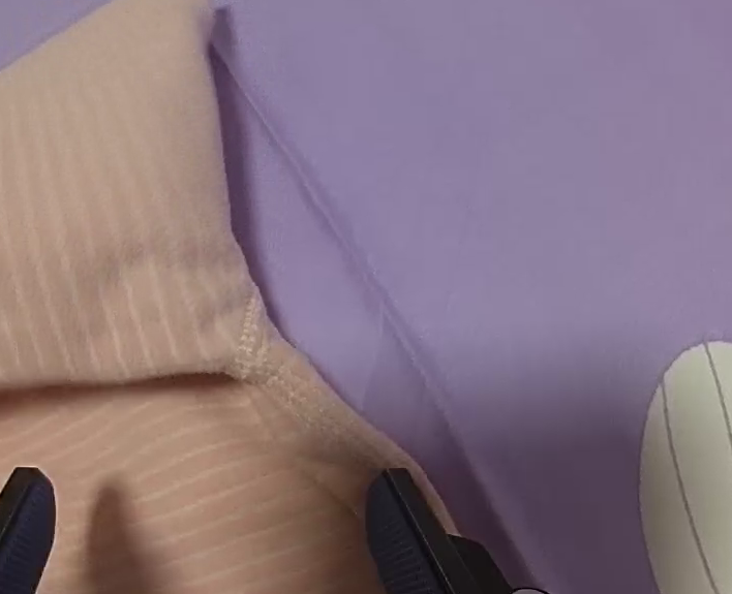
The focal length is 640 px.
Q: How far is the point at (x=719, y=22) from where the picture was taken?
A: Around 6.5 inches
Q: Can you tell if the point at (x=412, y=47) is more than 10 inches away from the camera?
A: No
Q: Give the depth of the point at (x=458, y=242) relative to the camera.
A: Around 5.9 inches
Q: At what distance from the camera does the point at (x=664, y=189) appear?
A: Around 5.7 inches
